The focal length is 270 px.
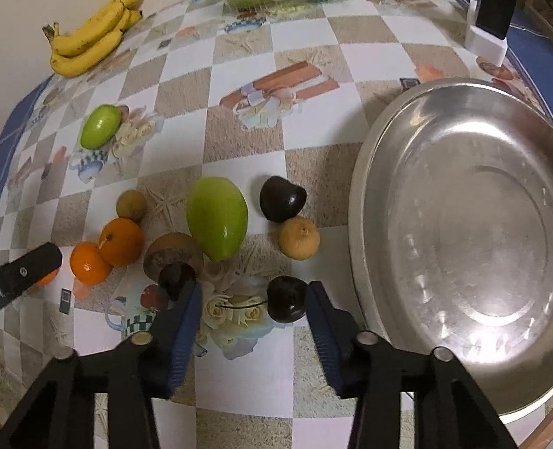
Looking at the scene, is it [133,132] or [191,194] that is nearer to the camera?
[191,194]

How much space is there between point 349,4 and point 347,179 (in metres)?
0.25

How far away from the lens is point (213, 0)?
1.015 feet

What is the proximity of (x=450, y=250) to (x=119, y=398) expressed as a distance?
18.4 centimetres

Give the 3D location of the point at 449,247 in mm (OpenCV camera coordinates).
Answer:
(113, 15, 149)

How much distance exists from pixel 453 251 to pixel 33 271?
0.856 ft

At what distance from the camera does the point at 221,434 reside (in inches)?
5.42

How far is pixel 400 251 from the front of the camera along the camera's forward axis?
15.4cm

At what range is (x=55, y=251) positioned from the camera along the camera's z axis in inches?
5.15

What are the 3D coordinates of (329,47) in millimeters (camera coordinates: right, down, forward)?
(56, -172, 219)

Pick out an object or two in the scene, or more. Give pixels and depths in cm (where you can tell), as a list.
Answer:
- brown kiwi [172, 254]: 18.7 cm
- white stand [486, 46]
- steel bowl [484, 233]
- green mango [217, 223]: 15.0 cm
- yellow fruit [298, 239]: 15.0 cm
- dark plum [286, 298]: 14.5 cm

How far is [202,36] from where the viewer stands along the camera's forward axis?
0.27 m

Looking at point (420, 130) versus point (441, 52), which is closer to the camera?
point (420, 130)

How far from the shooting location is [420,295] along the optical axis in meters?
0.14

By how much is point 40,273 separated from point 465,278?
267 millimetres

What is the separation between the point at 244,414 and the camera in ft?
0.47

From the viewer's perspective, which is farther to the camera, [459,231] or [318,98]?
[318,98]

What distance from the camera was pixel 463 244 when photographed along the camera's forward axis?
0.15 meters
